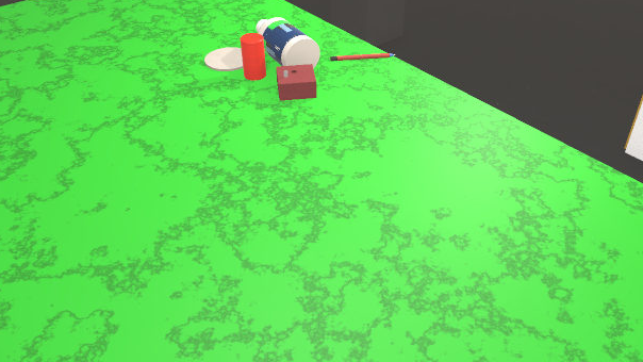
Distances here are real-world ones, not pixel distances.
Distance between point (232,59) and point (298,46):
14.8 cm
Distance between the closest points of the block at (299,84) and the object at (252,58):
2.8 cm
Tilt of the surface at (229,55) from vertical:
90°
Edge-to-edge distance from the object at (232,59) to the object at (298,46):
2.2 cm
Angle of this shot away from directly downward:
51°
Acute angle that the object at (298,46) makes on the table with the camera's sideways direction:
58°
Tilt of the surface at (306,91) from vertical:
0°
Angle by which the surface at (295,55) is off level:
90°
